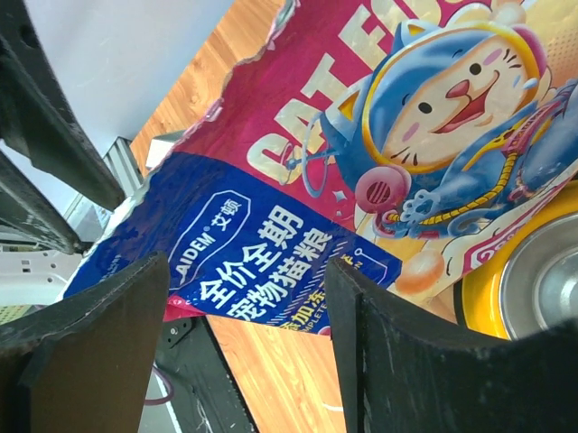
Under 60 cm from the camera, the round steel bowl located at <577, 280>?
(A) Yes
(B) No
(A) Yes
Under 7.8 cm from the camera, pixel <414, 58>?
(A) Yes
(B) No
(B) No
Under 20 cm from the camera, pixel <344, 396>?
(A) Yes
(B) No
(A) Yes
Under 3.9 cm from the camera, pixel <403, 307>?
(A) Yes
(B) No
(B) No
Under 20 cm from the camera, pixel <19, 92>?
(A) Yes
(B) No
(A) Yes
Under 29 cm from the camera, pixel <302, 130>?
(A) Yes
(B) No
(A) Yes
